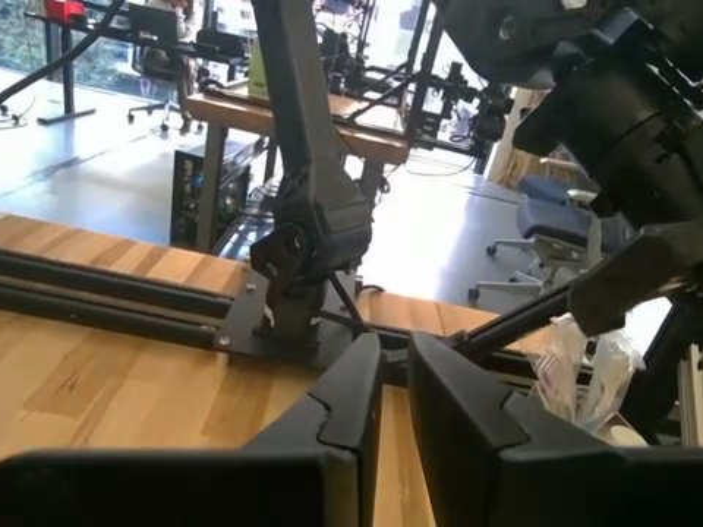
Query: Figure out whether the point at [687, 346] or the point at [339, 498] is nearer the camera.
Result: the point at [339, 498]
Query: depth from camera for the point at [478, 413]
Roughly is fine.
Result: 7 centimetres
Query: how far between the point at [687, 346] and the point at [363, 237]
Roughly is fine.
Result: 31 centimetres
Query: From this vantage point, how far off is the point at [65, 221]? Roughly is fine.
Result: 243 centimetres
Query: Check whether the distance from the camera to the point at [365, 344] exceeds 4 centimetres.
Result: yes
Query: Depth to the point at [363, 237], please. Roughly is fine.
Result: 43 centimetres
